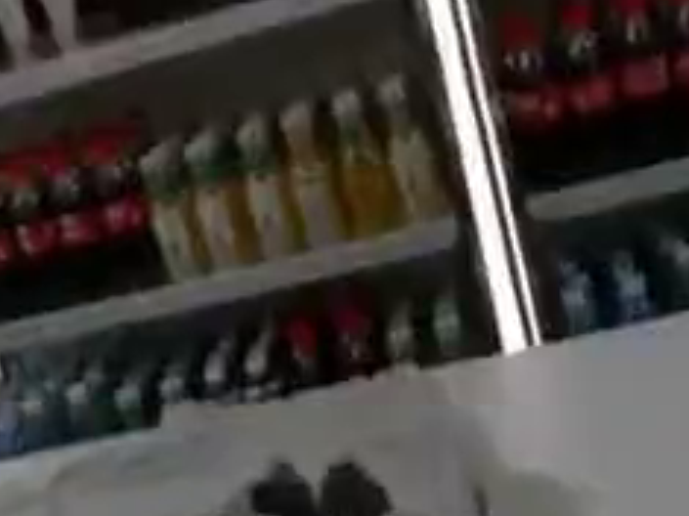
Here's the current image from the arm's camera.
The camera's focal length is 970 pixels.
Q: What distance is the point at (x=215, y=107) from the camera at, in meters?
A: From where the picture was taken, the point at (x=215, y=107) is about 1.710 meters away.
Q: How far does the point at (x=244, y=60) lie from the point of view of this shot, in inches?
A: The camera sees the point at (x=244, y=60) at a depth of 66.5 inches.
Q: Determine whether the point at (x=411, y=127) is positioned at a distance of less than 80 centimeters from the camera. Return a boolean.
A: false
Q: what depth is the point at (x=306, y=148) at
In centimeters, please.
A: From where the picture was taken, the point at (x=306, y=148) is about 138.5 centimeters away.
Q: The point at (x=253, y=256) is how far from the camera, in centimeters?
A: The distance from the camera to the point at (x=253, y=256) is 142.5 centimeters.
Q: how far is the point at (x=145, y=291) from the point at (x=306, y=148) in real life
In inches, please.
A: The estimated distance from the point at (x=145, y=291) to the point at (x=306, y=148) is 12.5 inches.
